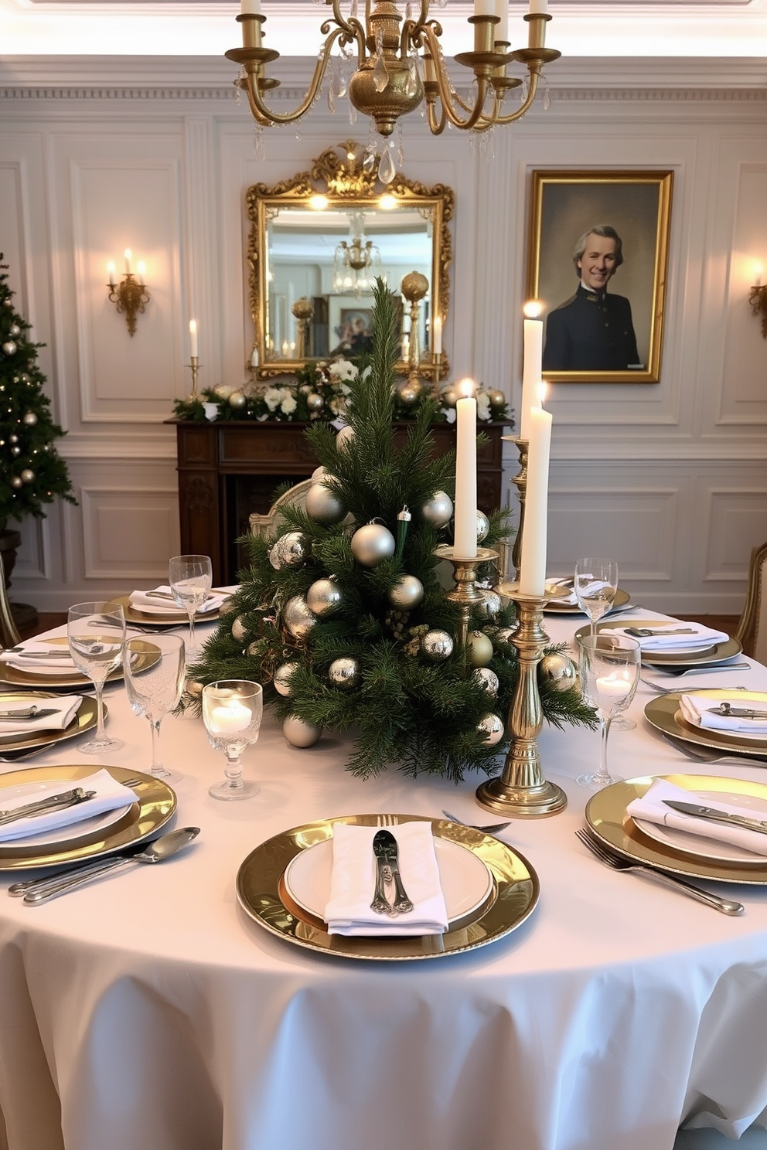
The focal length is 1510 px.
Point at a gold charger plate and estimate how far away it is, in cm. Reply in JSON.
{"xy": [315, 933], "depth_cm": 149.7}
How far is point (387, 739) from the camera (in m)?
1.826
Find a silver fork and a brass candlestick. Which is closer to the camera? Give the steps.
Silver fork: at (656, 876), depth ~ 162.2 cm
Brass candlestick: at (524, 723), depth ~ 180.9 cm
Comparison: 162.2 < 180.9
Closer: silver fork
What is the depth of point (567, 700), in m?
1.931
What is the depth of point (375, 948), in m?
1.475
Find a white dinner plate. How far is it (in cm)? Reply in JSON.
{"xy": [451, 866], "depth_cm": 161.2}
